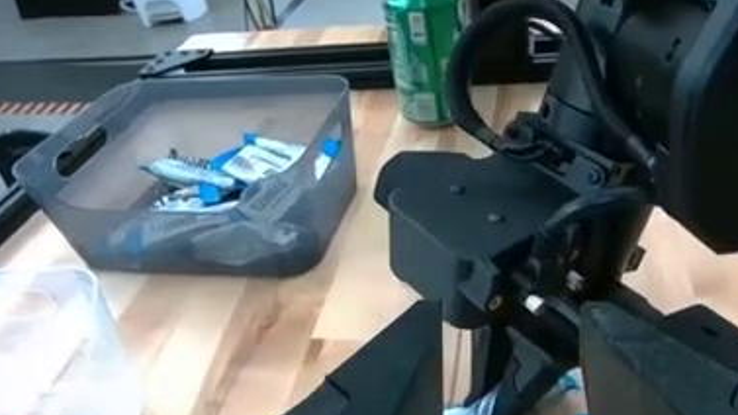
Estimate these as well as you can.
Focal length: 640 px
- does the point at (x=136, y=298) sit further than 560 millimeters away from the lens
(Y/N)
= N
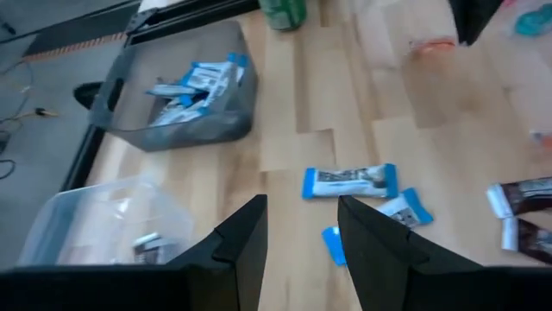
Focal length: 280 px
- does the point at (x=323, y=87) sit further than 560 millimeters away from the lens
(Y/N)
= N
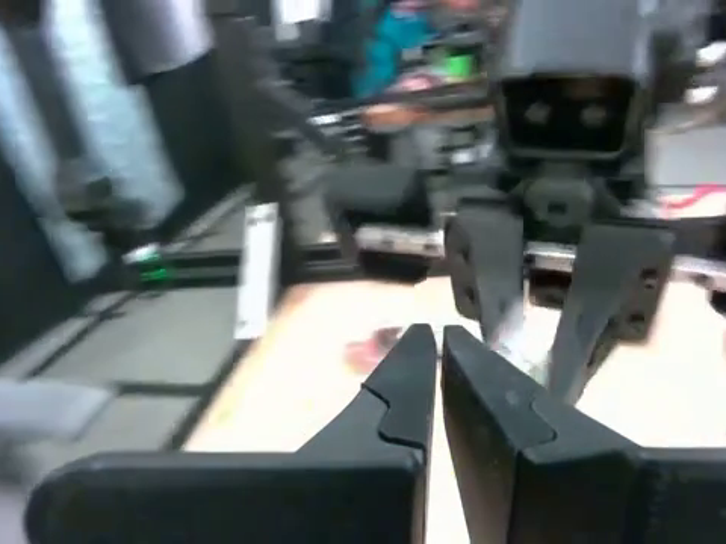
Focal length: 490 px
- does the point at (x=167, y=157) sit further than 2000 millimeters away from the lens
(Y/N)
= Y
